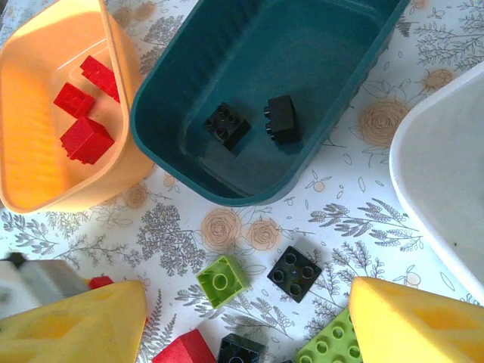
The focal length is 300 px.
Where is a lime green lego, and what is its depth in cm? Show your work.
Position in the image: (222, 280)
Endpoints: (205, 292), (240, 268)
Size in the image = sqrt((240 - 205)^2 + (292 - 268)^2) = 42 px
Physical size: about 3.5 cm
Depth = focal length * physical size / size in the image = 300 * 3.5 / 42 = 25.0 cm
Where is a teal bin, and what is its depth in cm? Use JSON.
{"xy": [243, 53], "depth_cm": 31.3}
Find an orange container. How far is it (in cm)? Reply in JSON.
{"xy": [42, 56], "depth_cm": 37.9}
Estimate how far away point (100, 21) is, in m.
0.361
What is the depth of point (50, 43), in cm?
37.3
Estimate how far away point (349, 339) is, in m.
0.213
